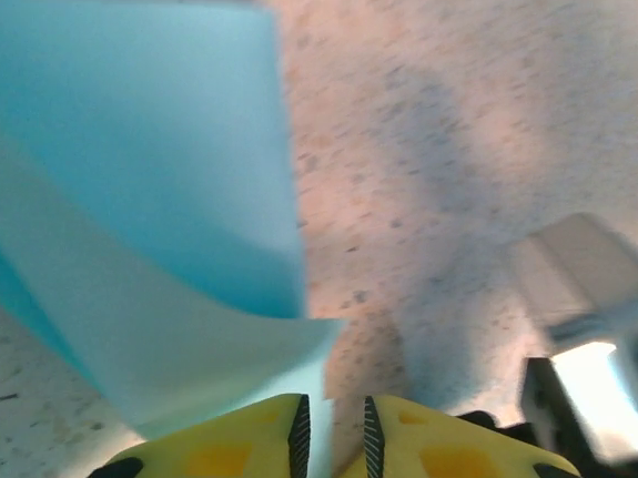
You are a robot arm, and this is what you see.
Compared with the jaws, the paper at x=144, y=212 is off to the left.
The paper at x=144, y=212 sits 9 centimeters from the camera.
Measured in the wrist cam image, the paper at x=144, y=212's vertical distance from the end effector's aim line is 4 centimeters up.
